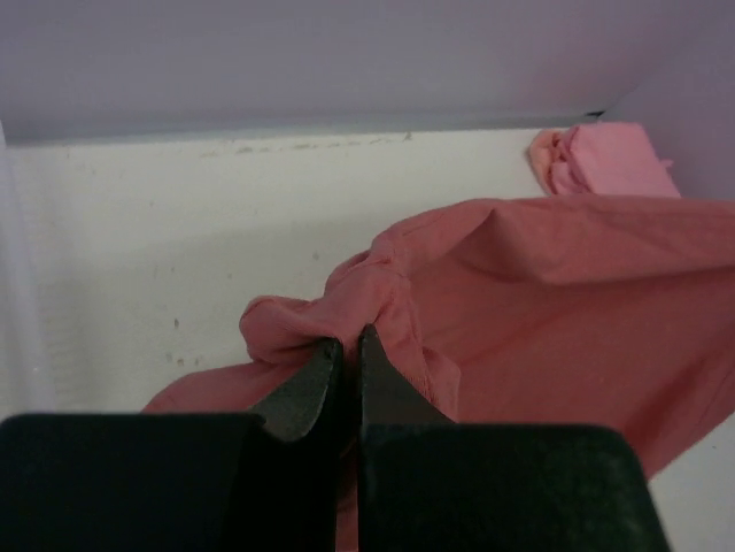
How far would I have to move to get from the spot at pixel (x=237, y=353) to the spot at pixel (x=342, y=76) in a straight line? (in inches) Return JSON.
Answer:
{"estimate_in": 13.0}
Looking at this photo, is the spot at pixel (x=432, y=102) farther from the camera than the spot at pixel (x=190, y=329)? Return JSON.
Answer:
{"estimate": true}
farther from camera: the spot at pixel (x=342, y=76) or the spot at pixel (x=70, y=179)? Return JSON.
Answer:
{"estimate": "spot at pixel (x=342, y=76)"}
Depth reading at the spot at pixel (x=314, y=231)? (in inches) Return JSON.
Answer:
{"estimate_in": 20.3}
How far off is the spot at pixel (x=36, y=145) from whoever took this picture? (in inches) Return JSON.
Answer:
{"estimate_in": 17.0}
Guess how far the spot at pixel (x=237, y=353) is from the lens. (in inches) Return JSON.
Answer:
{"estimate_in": 17.1}
From the spot at pixel (x=432, y=102), how far is the spot at pixel (x=314, y=231)? (in inches) Return JSON.
Answer:
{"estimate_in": 10.7}
